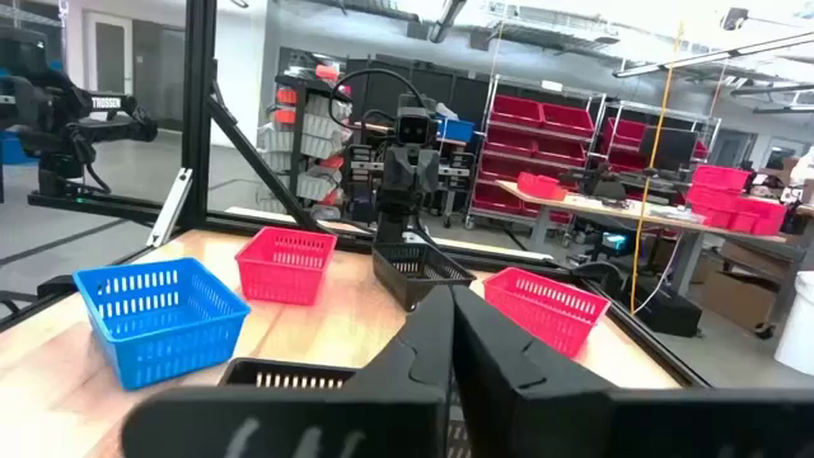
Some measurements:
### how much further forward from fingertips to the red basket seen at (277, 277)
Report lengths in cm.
About 35.5 centimetres

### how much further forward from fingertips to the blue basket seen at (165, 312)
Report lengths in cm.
About 29.3 centimetres

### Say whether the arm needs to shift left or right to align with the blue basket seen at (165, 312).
Left

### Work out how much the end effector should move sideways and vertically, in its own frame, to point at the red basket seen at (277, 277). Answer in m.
Left 0.172 metres, down 0.173 metres

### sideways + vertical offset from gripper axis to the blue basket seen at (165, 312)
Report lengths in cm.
Left 27.8 centimetres, down 18.4 centimetres

